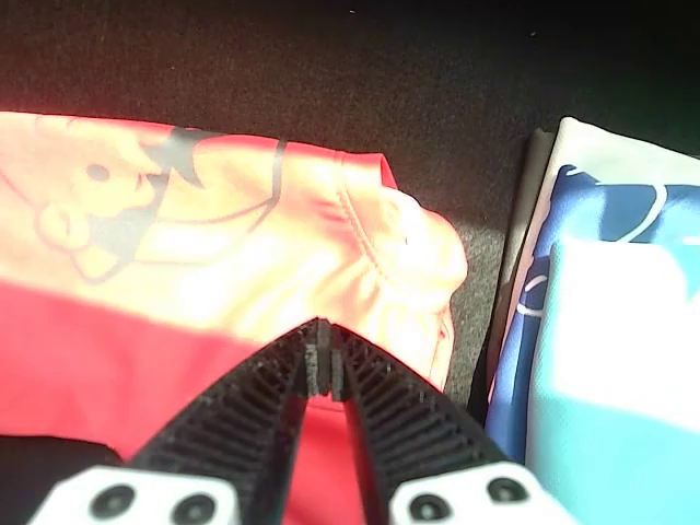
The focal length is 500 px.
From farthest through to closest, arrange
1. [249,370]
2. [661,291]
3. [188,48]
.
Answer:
[188,48]
[661,291]
[249,370]

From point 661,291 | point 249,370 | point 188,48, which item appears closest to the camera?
point 249,370

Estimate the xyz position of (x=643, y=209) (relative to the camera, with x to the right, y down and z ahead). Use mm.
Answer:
(121, -18, 202)

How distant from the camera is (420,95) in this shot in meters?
0.248

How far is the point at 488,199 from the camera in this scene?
250 mm

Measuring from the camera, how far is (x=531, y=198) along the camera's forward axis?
24.0cm

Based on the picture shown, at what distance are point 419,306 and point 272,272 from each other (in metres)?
0.069

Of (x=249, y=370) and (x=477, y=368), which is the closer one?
(x=249, y=370)

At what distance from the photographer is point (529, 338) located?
0.209 m

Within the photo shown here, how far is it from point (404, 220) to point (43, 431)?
0.195m

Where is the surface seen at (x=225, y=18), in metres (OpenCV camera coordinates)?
(-0.058, -0.114, 0.243)

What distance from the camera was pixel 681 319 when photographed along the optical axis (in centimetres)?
18.0

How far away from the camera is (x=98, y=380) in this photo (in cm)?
23.4

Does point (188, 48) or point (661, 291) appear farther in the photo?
point (188, 48)

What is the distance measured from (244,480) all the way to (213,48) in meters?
0.218

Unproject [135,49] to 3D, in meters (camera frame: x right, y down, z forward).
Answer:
(-0.102, -0.099, 0.242)

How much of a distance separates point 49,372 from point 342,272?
0.143 m

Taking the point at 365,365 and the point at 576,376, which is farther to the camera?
the point at 576,376

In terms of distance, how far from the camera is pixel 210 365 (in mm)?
233

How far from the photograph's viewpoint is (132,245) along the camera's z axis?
23.2 centimetres

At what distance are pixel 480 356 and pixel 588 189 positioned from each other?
0.318ft

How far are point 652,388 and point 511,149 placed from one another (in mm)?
126

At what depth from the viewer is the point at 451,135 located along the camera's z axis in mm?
249
